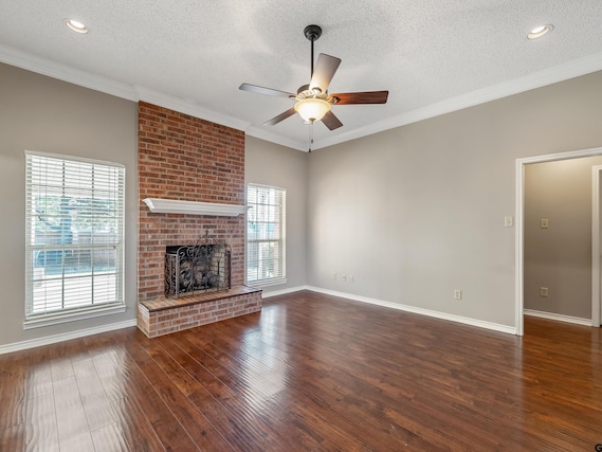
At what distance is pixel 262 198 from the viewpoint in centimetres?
530

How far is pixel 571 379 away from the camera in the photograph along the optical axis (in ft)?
7.82

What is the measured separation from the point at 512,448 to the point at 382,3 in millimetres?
3205

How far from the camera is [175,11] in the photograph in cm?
230

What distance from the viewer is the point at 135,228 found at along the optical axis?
3675 millimetres

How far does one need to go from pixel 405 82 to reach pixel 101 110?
381cm

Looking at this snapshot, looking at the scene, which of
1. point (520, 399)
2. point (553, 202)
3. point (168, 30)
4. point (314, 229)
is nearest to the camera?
point (520, 399)

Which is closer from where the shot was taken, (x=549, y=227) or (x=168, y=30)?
(x=168, y=30)

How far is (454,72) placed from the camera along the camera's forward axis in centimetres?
320

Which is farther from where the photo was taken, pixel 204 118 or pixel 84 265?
pixel 204 118

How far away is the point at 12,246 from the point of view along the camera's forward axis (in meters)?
2.87

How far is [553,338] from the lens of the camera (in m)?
3.30

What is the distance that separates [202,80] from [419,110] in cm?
312

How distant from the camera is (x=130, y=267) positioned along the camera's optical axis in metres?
3.63

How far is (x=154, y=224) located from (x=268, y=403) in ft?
9.31

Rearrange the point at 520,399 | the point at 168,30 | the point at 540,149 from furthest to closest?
the point at 540,149, the point at 168,30, the point at 520,399

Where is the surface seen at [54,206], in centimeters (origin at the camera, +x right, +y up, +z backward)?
(-281, 22, -312)

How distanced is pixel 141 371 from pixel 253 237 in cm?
294

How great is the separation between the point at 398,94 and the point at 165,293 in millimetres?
4240

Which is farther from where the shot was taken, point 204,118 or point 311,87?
point 204,118

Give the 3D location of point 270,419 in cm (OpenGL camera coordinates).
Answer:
(-21, -133, -189)

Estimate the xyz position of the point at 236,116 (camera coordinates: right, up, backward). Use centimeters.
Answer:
(-106, 179, -451)

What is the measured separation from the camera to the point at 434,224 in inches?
162
